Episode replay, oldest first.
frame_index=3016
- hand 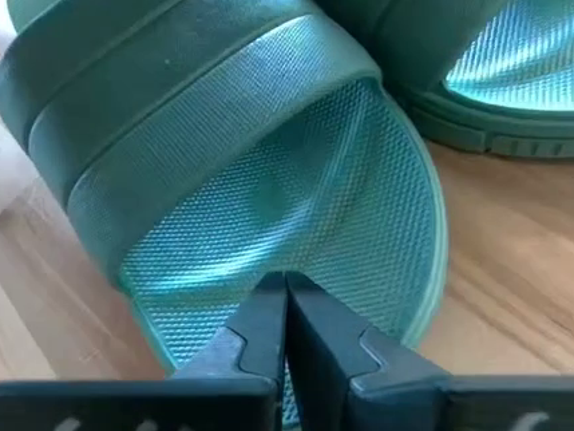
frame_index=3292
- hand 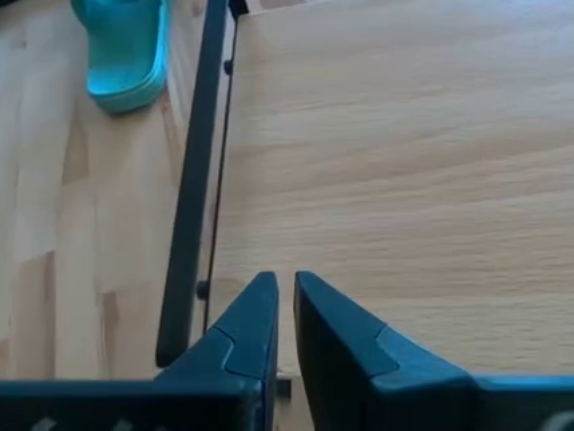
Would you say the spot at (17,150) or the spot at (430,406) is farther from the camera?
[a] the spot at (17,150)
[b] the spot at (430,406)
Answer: [a]
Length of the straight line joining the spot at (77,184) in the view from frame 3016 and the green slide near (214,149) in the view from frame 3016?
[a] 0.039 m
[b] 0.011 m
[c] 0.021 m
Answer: [a]
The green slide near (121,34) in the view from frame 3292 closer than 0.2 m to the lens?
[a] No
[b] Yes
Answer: [a]
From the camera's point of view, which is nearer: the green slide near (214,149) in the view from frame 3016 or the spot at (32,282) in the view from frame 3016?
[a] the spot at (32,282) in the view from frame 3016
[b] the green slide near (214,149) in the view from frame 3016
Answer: [b]
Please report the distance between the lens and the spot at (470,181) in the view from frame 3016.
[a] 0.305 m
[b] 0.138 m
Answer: [b]
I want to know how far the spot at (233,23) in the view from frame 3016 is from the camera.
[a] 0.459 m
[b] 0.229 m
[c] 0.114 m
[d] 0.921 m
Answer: [c]
